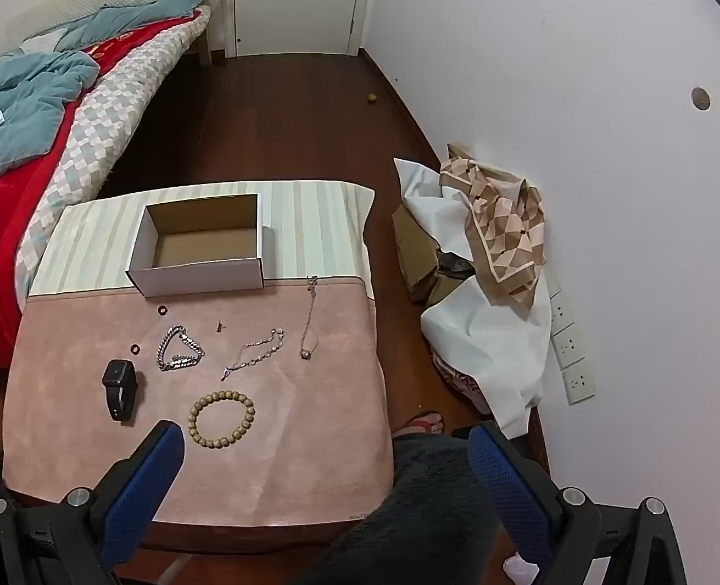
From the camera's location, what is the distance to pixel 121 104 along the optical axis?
26.21 inches

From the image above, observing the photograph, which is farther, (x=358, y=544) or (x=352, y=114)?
(x=352, y=114)

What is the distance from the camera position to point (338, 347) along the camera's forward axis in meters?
0.43

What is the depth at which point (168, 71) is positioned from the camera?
0.96 metres

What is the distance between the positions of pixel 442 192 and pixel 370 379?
2.401 ft

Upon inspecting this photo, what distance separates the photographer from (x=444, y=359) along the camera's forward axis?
0.82 meters

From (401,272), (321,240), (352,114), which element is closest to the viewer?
(321,240)

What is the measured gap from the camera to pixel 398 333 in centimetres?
96.6

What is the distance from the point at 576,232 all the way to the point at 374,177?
833 millimetres

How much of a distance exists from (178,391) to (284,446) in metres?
0.15

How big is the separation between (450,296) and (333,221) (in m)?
0.45

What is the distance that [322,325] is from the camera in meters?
0.45

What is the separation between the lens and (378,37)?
1.71 meters

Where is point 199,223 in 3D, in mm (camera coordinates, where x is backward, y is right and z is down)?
(-477, -245, -112)

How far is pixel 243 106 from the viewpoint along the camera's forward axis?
147.3cm

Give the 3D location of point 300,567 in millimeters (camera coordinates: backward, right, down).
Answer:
(-594, -126, 645)

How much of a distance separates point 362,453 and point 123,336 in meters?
0.36

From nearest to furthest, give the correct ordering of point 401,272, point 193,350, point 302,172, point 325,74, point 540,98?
point 193,350 < point 540,98 < point 401,272 < point 302,172 < point 325,74

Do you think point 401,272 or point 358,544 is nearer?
point 358,544

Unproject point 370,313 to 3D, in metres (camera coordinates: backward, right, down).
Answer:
(-0.487, 0.016, 0.030)

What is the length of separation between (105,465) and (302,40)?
2576 mm

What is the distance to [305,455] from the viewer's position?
357 millimetres

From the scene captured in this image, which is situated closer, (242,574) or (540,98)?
(242,574)
